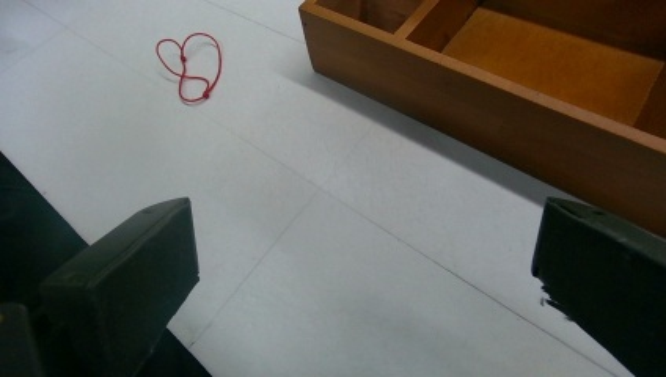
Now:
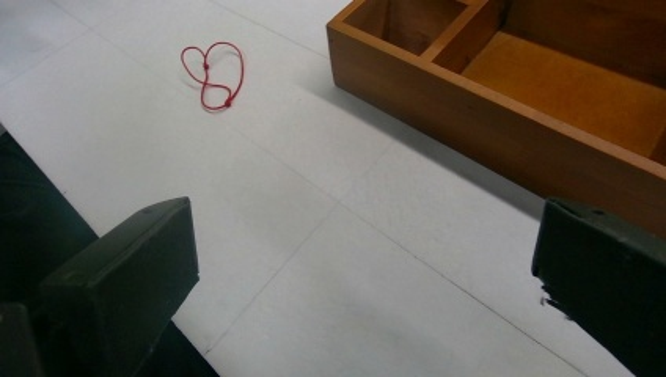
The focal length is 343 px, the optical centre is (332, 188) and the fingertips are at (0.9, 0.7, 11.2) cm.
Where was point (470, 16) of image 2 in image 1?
out of view
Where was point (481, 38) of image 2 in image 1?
[460, 15]
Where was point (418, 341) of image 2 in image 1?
[404, 323]
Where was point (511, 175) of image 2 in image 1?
[493, 151]
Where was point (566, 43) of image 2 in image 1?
[546, 15]
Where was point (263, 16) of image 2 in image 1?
[238, 5]
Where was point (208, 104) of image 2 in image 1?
[186, 96]
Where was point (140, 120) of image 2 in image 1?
[119, 116]
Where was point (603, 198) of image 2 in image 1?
[585, 169]
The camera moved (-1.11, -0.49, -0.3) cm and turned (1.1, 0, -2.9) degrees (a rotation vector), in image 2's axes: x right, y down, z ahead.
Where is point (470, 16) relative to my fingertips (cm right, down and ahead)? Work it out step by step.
Match in image 1: out of view, so can't triangulate
Depth by eye ≈ 19.7 cm
Right of the camera = (x - centre x) · depth / focal length = (470 - 332) · 19.7 / 343 = 7.9 cm
Down from the camera = (y - centre y) · depth / focal length = (16 - 188) · 19.7 / 343 = -9.9 cm
From the fingertips = (right, down, depth) - fingertips = (7.9, -9.9, 19.7) - (0.9, 0.7, 11.2) = (7.0, -10.6, 8.5) cm
Would closing now pinch that exact spot? no
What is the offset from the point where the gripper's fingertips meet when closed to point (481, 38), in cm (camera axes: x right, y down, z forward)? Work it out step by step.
Match in image 1: (460, 15)
Lens distortion: small
With the camera's turn undone = (460, 15) rotated by (-1.1, 0, 2.9) degrees = (467, 30)
Parallax in x = 467 - 481 = -14 px
Pixels from centre = 467 - 332 = 135 px
Depth = (focal length · move right - pixels from centre · move ahead) / parallax = (343 · (-1.11) - 135 · (-0.3)) / (-14) = (-380.73 - (-40.5)) / (-14) = -340.23 / (-14) = 24.3 cm
Right of the camera ≈ 10.7 cm
Down from the camera ≈ -10.7 cm
From the fingertips = (right, down, depth) - fingertips = (10.7, -10.7, 24.3) - (0.9, 0.7, 11.2) = (9.8, -11.4, 13.1) cm
Would closing now pinch that exact spot? no
